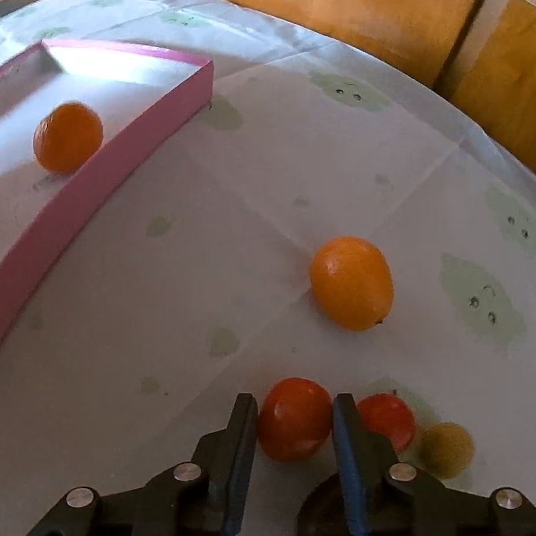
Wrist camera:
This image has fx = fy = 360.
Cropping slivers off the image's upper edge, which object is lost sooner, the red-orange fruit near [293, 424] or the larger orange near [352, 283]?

The larger orange

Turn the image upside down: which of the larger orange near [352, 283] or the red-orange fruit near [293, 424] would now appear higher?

The red-orange fruit

